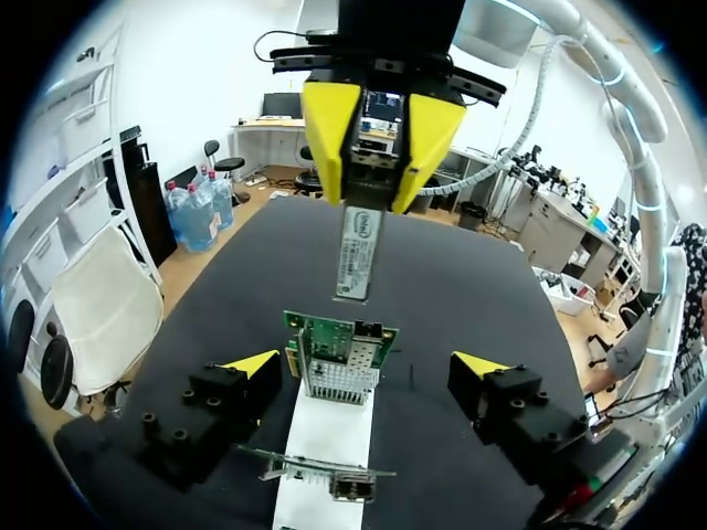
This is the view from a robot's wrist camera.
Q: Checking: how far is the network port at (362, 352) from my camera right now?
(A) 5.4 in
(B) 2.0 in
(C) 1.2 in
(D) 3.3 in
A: A
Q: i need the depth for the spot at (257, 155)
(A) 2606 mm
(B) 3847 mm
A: A
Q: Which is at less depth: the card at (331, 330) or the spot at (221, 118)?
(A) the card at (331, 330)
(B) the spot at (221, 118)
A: A
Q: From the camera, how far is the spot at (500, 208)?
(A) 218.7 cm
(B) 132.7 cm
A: A
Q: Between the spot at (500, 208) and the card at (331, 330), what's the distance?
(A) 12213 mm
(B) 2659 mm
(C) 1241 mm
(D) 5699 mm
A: B
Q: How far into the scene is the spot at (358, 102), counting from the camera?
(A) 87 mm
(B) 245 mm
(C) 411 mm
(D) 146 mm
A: A
